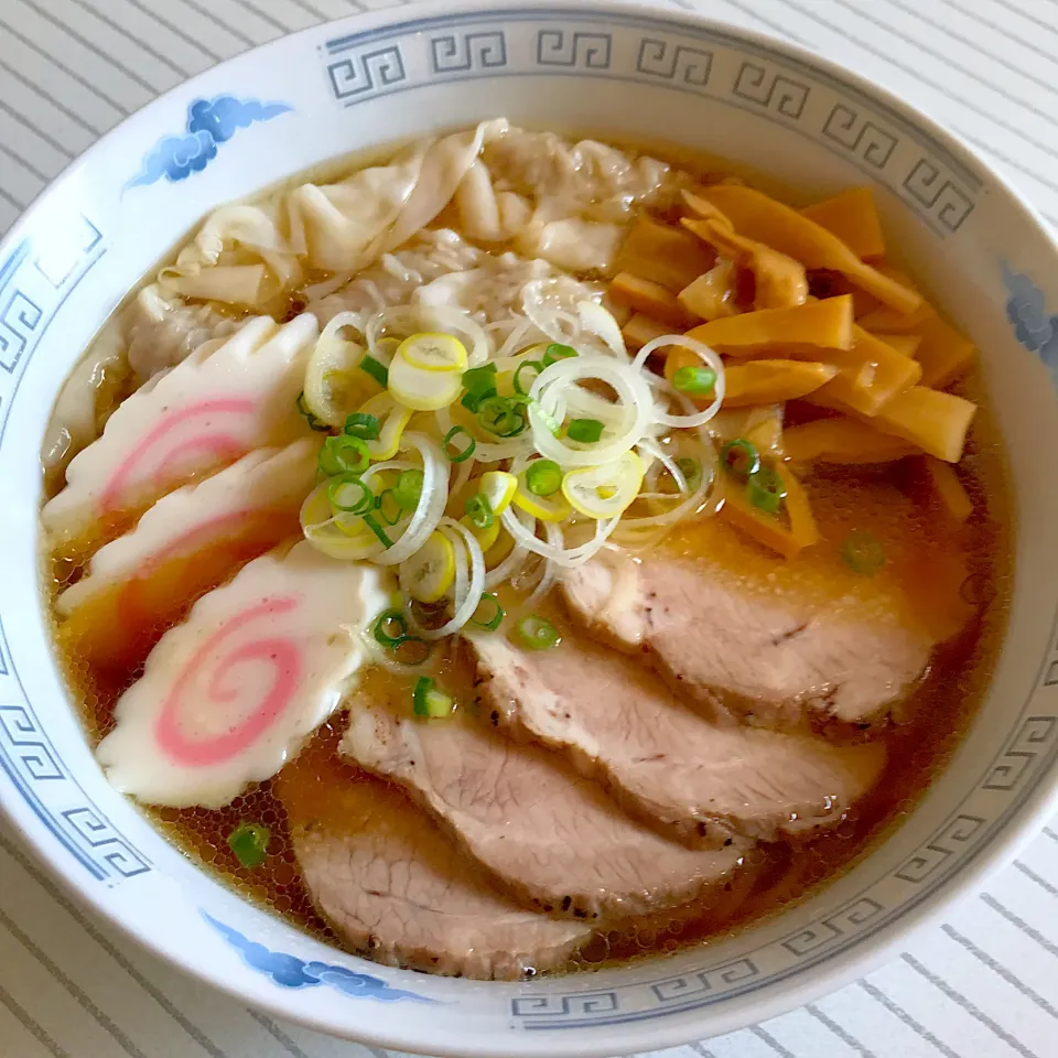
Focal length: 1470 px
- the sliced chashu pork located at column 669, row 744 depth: 25.5 centimeters
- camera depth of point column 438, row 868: 24.8 centimeters
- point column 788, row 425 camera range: 28.6 centimeters
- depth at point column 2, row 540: 26.6 centimeters
